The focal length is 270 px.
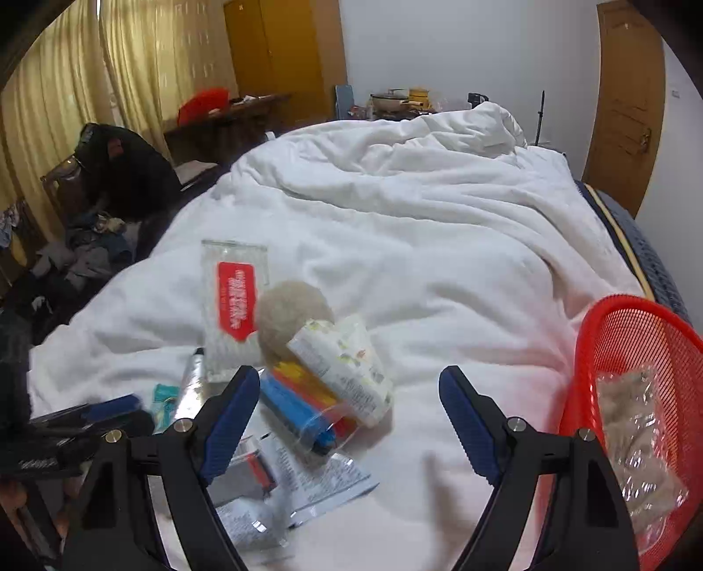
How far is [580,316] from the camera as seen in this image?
229 millimetres

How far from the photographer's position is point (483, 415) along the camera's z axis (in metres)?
0.076

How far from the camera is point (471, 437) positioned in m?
0.078

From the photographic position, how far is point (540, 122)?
56.00 inches

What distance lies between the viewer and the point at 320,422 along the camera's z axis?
14.5 cm

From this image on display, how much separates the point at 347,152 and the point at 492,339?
0.600m

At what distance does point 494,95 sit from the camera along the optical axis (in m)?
1.486

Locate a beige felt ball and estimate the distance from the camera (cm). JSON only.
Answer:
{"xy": [289, 314], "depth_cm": 20.7}

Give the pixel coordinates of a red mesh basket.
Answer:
(615, 303)

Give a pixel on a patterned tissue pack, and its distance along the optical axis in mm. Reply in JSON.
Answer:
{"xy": [346, 365], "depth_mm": 155}

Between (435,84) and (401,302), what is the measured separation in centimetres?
235.2

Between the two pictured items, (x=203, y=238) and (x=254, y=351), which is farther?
(x=203, y=238)

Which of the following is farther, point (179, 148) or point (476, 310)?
point (179, 148)

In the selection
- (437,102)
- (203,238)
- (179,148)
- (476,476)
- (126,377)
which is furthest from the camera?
(437,102)

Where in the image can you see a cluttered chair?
[127,176]

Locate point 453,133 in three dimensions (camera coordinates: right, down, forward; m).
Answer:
(0.253, -0.395, 0.538)

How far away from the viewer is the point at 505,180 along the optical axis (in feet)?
1.424

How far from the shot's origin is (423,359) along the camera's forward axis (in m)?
0.200

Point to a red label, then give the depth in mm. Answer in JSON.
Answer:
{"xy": [232, 303], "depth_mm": 235}

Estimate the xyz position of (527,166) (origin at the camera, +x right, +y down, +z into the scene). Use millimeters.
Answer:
(472, -343, 542)

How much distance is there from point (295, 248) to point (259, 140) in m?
1.699

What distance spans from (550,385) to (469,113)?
2.105 feet
